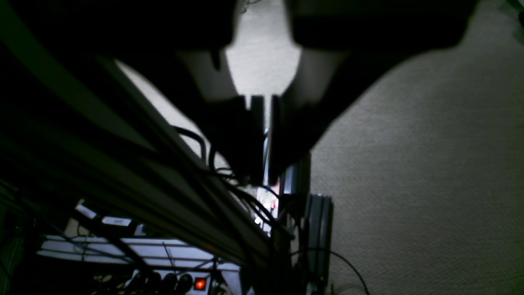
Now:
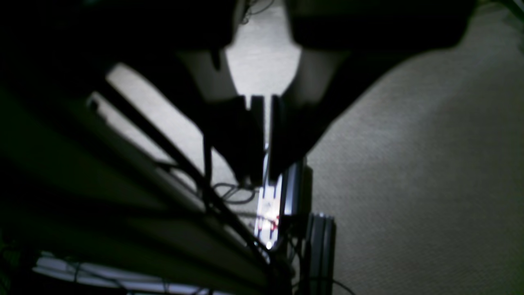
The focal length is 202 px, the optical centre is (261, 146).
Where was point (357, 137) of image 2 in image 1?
[354, 123]
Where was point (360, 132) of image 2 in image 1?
[358, 118]
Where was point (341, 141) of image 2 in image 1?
[339, 126]
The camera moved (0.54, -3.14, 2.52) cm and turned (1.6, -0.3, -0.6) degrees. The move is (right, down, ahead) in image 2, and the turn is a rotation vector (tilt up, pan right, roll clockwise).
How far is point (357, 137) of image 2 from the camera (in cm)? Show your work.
In image 1: (354, 123)
Lens distortion: small
Without the rotation = (354, 123) rotated by (-1.6, 0.3, 0.6) degrees = (355, 130)
Parallax in y = 130 - 137 = -7 px, too small to triangulate
Estimated depth ≈ 76.8 cm
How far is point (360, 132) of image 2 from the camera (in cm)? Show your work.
In image 1: (358, 118)
Lens distortion: small
Without the rotation = (358, 118) rotated by (-1.6, 0.3, 0.6) degrees = (359, 125)
Parallax in y = 125 - 132 = -7 px, too small to triangulate
Estimated depth ≈ 77.9 cm
